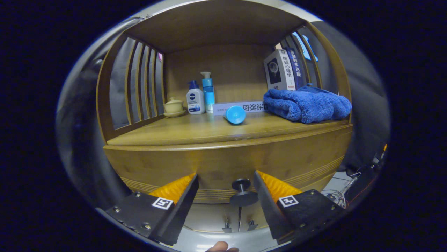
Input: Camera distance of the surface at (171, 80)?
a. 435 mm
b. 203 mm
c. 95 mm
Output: a
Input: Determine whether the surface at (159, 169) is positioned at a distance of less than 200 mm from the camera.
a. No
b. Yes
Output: b
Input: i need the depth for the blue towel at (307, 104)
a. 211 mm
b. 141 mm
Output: b
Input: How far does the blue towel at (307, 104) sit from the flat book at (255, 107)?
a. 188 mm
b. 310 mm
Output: a
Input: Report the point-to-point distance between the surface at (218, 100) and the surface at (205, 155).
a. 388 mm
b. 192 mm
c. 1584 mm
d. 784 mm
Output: a
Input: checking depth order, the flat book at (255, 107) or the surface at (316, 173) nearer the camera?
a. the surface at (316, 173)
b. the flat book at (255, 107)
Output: a
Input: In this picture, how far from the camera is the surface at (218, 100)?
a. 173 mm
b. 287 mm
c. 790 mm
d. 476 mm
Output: d
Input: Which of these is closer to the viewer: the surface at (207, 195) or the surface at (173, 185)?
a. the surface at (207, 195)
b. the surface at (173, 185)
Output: b
